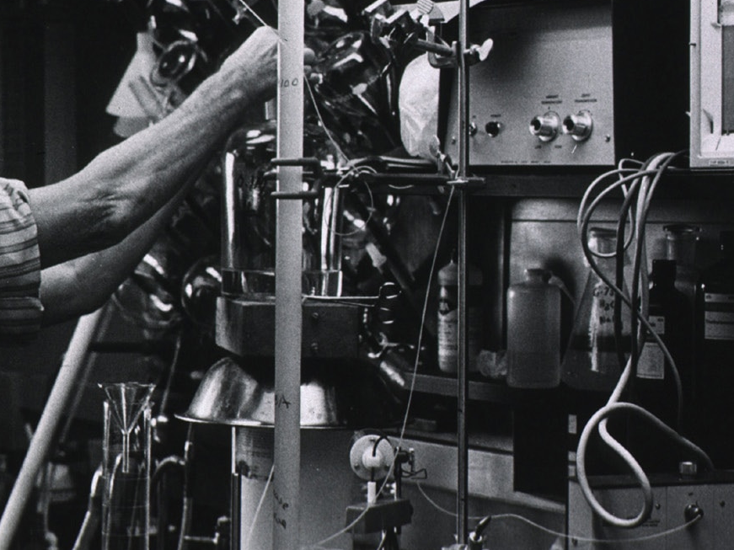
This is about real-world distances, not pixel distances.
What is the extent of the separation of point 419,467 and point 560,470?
25cm

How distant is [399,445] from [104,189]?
532 millimetres

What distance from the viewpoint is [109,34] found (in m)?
3.56

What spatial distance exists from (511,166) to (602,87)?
0.66 ft

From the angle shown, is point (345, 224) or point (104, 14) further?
point (104, 14)

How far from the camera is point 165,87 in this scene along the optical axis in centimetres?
284

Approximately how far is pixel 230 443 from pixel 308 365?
4.62ft

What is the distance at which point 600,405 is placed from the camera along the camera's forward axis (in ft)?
6.81

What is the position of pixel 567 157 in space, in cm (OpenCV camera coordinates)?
(28, -16, 195)

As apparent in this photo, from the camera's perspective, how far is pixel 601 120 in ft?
6.25

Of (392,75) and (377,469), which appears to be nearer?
(377,469)

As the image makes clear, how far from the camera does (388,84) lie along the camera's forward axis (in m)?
2.37

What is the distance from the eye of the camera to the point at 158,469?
2281mm

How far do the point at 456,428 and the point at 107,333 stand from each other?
3.77 ft

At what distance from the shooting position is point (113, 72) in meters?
3.55

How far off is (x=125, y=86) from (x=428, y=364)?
1.04 m

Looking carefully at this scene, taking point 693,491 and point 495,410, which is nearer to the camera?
point 693,491

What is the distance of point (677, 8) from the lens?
1969 mm

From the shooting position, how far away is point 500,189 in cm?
202

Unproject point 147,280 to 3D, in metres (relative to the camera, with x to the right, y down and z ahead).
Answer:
(-0.46, 0.01, 2.91)

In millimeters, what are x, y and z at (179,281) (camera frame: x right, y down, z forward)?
(-393, 14, 2909)

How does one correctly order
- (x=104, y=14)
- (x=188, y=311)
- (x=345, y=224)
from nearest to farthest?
1. (x=345, y=224)
2. (x=188, y=311)
3. (x=104, y=14)

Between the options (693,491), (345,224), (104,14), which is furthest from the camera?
(104,14)
